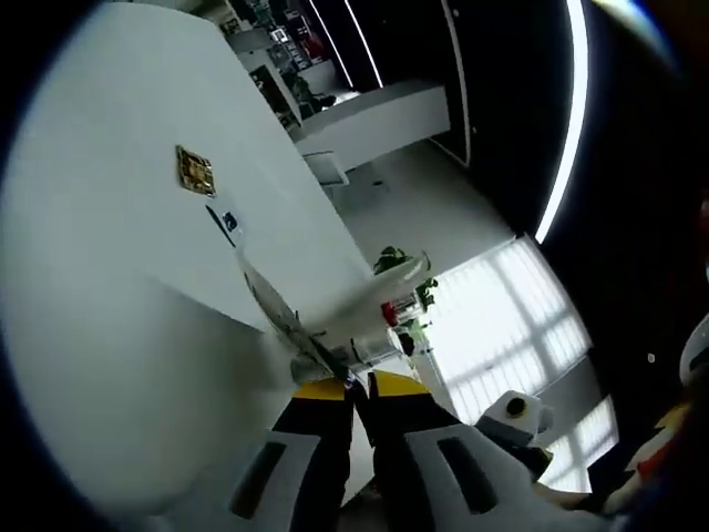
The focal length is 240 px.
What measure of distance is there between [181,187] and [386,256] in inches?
40.27

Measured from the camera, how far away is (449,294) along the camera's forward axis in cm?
251.0

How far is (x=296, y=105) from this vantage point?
7.837 feet

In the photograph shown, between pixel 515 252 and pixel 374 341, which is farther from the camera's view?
pixel 515 252

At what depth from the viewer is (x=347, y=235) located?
137.0 cm

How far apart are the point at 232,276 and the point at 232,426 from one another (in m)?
0.151

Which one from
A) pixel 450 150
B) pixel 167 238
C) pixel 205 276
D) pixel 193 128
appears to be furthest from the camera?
pixel 450 150

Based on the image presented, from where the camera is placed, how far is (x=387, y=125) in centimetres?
261.0

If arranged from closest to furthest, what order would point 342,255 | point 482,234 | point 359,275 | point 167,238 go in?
point 167,238, point 342,255, point 359,275, point 482,234

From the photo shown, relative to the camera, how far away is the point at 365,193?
11.455 feet

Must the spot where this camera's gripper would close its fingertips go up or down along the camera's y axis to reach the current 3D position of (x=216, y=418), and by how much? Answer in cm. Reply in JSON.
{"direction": "down", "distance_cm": 6.0}

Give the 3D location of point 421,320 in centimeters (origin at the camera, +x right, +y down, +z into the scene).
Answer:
(68.1, 61.6, 247.0)

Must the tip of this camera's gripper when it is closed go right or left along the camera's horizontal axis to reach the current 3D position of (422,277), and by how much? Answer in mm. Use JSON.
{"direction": "right", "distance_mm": 75}

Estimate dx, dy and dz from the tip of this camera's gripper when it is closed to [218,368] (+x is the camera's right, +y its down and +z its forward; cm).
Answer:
(-10.9, 3.2, 2.4)

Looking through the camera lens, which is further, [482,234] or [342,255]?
[482,234]

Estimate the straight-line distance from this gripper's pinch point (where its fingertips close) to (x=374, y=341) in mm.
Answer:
116

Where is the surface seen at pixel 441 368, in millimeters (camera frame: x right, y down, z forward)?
(856, 1084, 2176)

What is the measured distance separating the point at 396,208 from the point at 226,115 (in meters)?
3.010

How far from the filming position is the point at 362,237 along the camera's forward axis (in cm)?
315.2

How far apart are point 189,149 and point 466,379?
2615 millimetres

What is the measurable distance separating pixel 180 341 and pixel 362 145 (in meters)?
3.120

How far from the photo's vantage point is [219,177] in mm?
265

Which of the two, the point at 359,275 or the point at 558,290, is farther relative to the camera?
the point at 558,290

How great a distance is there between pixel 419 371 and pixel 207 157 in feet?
8.089

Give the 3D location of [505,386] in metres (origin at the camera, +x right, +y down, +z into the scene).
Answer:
(1.520, 1.262, 1.845)

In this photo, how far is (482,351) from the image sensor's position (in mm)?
2110

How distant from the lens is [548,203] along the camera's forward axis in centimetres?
164.8
